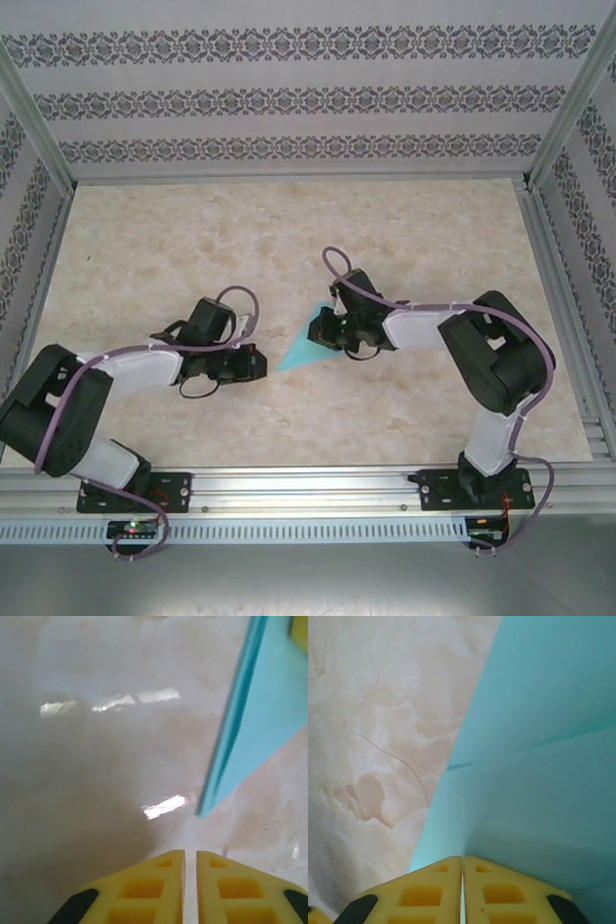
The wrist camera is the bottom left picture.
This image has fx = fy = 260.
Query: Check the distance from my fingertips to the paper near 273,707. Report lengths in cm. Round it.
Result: Close to 9 centimetres.
